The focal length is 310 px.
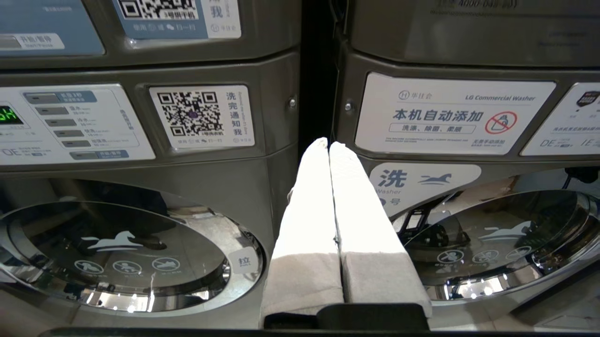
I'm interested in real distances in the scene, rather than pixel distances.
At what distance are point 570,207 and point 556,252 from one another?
0.612ft

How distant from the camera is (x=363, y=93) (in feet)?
1.089

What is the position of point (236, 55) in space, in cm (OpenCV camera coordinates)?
(-6.1, -11.0, 28.9)

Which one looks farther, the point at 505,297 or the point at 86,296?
the point at 505,297

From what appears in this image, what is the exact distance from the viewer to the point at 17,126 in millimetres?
326

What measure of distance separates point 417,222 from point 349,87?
0.287 metres

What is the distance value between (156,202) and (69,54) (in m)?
0.243

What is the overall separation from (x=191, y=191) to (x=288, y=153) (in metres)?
0.151

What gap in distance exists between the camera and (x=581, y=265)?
72.0 centimetres

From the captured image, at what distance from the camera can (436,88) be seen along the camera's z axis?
1.025ft

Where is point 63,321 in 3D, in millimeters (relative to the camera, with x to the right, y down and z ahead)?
(-714, 452, 909)

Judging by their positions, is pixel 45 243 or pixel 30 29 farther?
pixel 45 243

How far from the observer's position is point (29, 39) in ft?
0.844

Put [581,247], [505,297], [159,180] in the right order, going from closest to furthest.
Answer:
[159,180] < [581,247] < [505,297]

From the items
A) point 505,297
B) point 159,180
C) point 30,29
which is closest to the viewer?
point 30,29

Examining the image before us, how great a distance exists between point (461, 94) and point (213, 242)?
45.4 centimetres

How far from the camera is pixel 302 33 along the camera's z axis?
1.073 ft

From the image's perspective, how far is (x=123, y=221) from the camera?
20.08 inches

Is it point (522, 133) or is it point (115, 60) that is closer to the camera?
point (115, 60)

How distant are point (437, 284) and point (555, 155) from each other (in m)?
0.482

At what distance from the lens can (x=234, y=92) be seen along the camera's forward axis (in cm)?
31.9

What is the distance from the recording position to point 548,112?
1.093 feet

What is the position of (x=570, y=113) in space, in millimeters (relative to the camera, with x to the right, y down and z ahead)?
(298, -64, 335)
